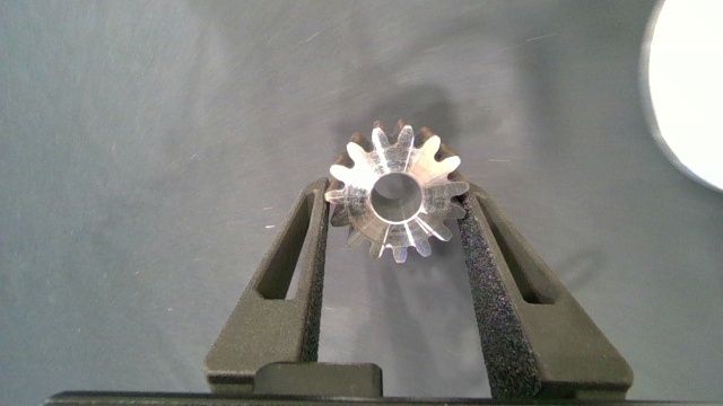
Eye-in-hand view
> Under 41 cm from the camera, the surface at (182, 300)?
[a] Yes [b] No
a
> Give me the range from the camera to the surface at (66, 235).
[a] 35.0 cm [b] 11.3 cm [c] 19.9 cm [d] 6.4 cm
c
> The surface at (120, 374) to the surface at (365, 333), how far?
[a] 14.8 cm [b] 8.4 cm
a
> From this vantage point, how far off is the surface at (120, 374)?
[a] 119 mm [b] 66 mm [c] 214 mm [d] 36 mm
c
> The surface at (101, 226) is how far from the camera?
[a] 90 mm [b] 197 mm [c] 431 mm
b
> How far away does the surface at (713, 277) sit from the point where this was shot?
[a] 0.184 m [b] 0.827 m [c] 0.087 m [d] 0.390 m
a
